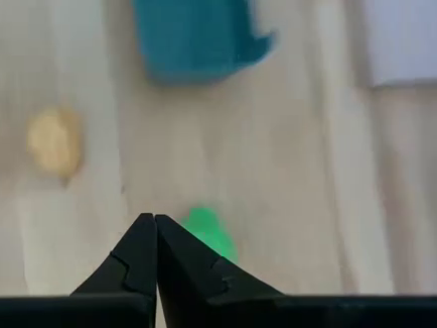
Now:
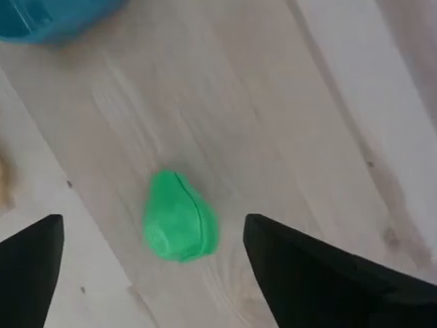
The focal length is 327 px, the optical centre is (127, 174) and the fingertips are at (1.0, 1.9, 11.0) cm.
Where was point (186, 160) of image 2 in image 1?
[219, 207]
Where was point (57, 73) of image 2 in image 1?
[151, 104]
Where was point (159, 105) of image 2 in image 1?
[214, 160]
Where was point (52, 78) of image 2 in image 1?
[146, 105]
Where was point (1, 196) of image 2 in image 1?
[63, 174]
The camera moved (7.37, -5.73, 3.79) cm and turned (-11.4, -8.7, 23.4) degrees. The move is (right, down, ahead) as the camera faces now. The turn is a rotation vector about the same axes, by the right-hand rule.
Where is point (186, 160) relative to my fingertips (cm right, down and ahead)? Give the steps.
Match in image 1: (219, 207)
Lens distortion: small
With the camera's turn undone = (219, 207) rotated by (11.4, 8.7, -23.4) degrees = (268, 91)
Disparity in x = 268 − 186 = 82 px
Pixels from centre = 268 − 127 = 141 px
Depth = (focal length × move right − pixels from centre × move ahead) / disparity = (327 × 7.37 − 141 × 3.79) / 82 = (2409.99 − 534.39) / 82 = 1875.6 / 82 = 22.9 cm
Right of the camera = (x − centre x) × depth / focal length = (186 − 127) × 22.9 / 327 = 4.1 cm
Down from the camera = (y − centre y) × depth / focal length = (160 − 174) × 22.9 / 327 = -1.0 cm
From the fingertips = (right, down, depth) − fingertips = (4.1, -1.0, 22.9) − (1.0, 1.9, 11.0) = (3.1, -2.9, 11.9) cm
Would closing now pinch that exact spot? no
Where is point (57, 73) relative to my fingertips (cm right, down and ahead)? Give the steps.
Match in image 1: (151, 104)
Lens distortion: small
With the camera's turn undone = (151, 104) rotated by (11.4, 8.7, -23.4) degrees = (157, 17)
Disparity in x = 157 − 57 = 100 px
Pixels from centre = 157 − 127 = 30 px
Depth = (focal length × move right − pixels from centre × move ahead) / disparity = (327 × 7.37 − 30 × 3.79) / 100 = (2409.99 − 113.7) / 100 = 2296.29 / 100 = 23.0 cm
Right of the camera = (x − centre x) × depth / focal length = (57 − 127) × 23.0 / 327 = -4.9 cm
Down from the camera = (y − centre y) × depth / focal length = (73 − 174) × 23.0 / 327 = -7.1 cm
From the fingertips = (right, down, depth) − fingertips = (-4.9, -7.1, 23.0) − (1.0, 1.9, 11.0) = (-5.9, -9.0, 12.0) cm
Would closing now pinch that exact spot? no
